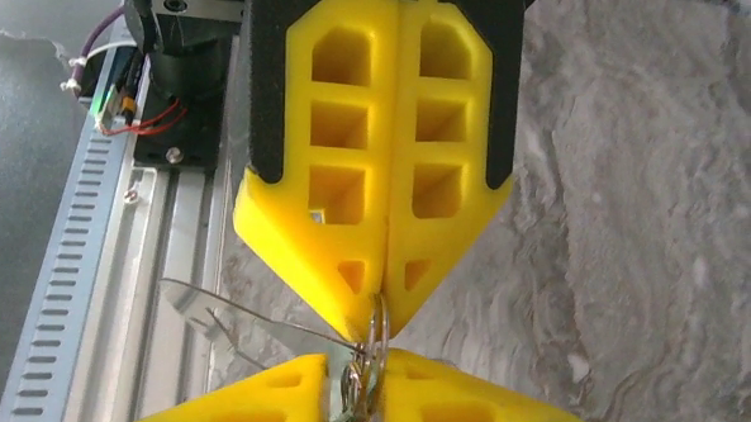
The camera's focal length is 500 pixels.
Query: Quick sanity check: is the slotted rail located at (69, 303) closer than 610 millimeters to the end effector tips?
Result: Yes
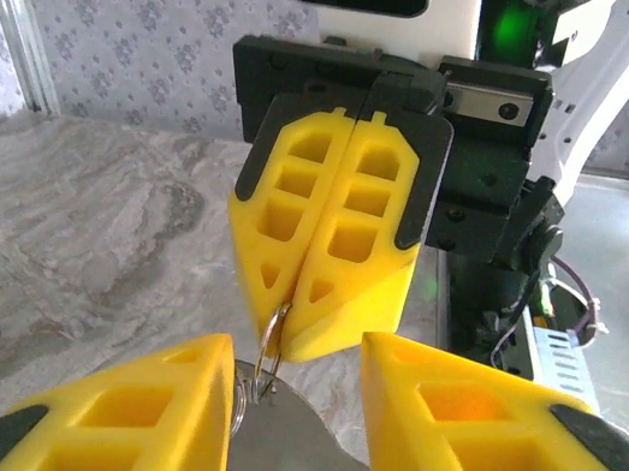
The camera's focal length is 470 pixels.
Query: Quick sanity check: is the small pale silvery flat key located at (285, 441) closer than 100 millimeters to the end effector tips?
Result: No
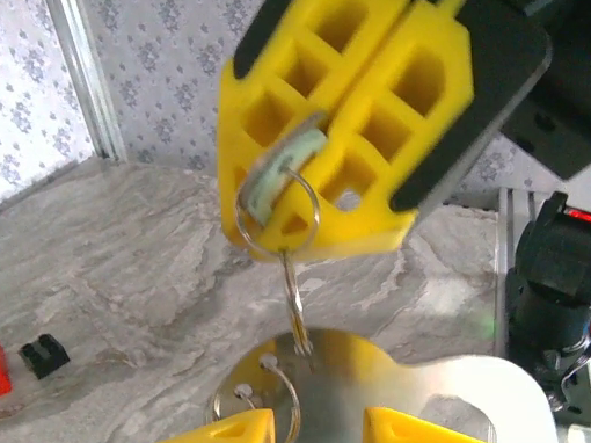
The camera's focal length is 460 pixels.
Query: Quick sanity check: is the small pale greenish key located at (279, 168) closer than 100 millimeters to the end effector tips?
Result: Yes
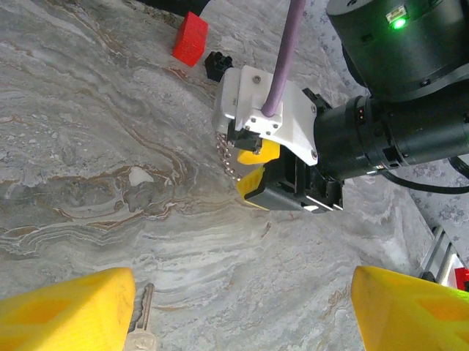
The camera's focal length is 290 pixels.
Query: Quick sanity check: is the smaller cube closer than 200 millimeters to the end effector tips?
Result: No
